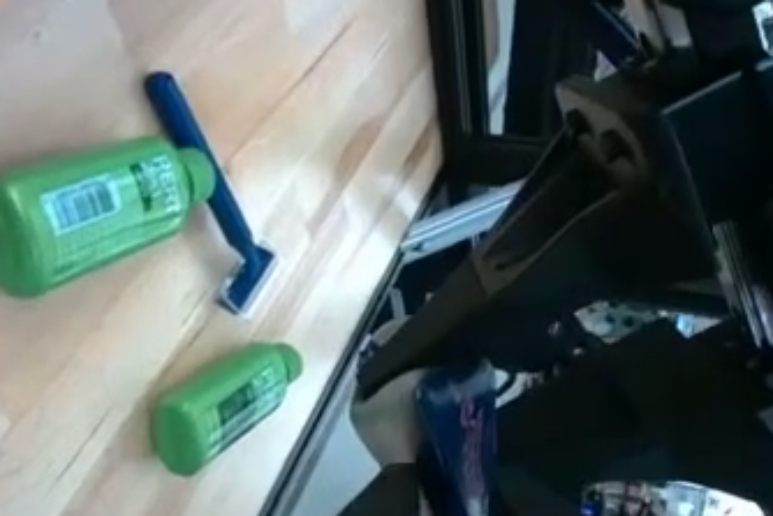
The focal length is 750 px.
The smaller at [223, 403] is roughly 4 centimetres across.
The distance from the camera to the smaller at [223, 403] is 34 centimetres.
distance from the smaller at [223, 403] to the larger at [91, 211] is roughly 12 centimetres
